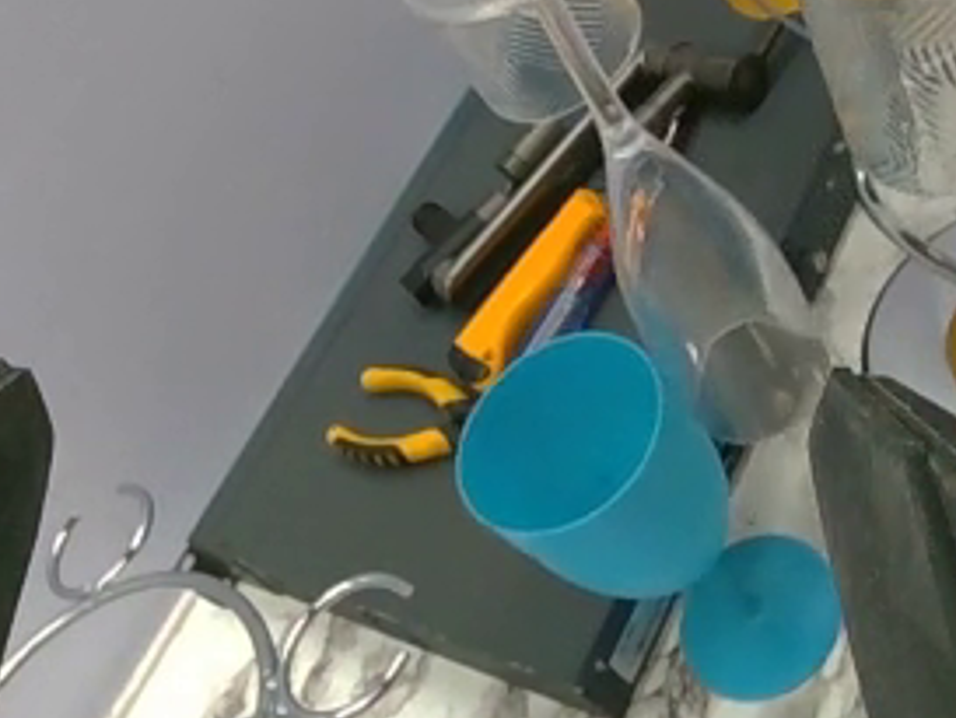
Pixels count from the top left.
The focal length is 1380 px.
the blue cup physical width:
10.3 centimeters.
the blue cup camera distance:
53.8 centimeters.
